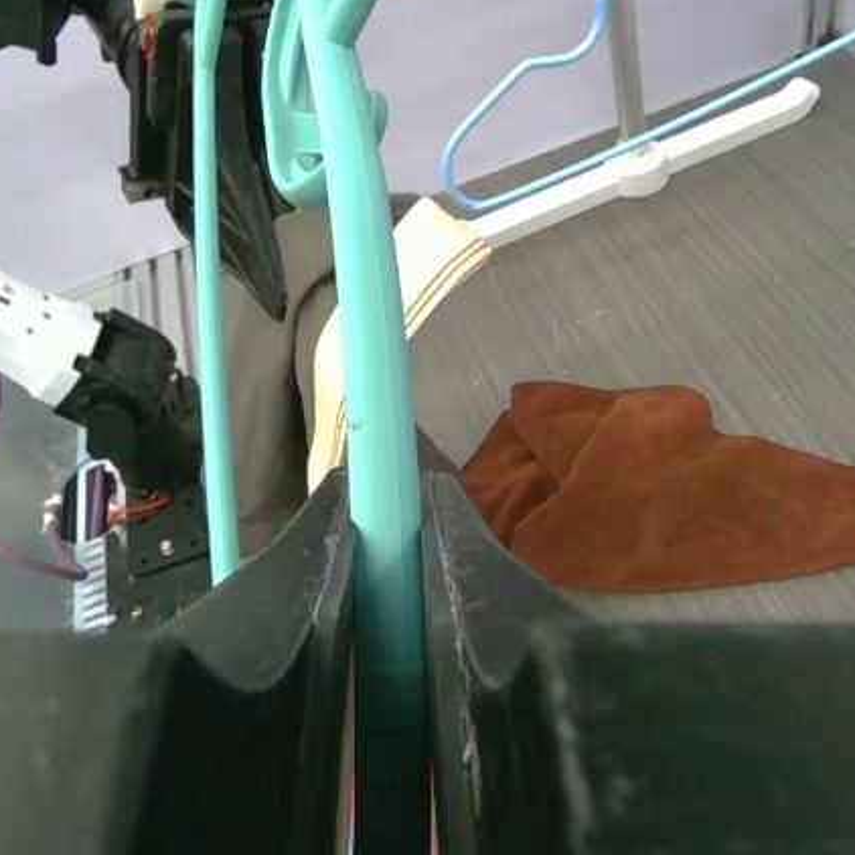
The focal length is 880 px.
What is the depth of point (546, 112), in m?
0.92
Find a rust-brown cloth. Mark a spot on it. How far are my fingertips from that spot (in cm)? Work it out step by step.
Where the fingertips would meet: at (388, 486), depth: about 14.9 cm
Rust-brown cloth: at (635, 501), depth: about 55.2 cm
Forward = object depth - fingertip depth = 55.2 - 14.9 = 40.3 cm
Right of the fingertips: about 14.7 cm
Down from the fingertips: about 5.9 cm
Total distance = sqrt(forward^2 + right^2 + down^2) = sqrt(40.3^2 + 14.7^2 + 5.9^2) = 43.3 cm
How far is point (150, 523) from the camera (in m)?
0.69
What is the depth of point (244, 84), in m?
0.36
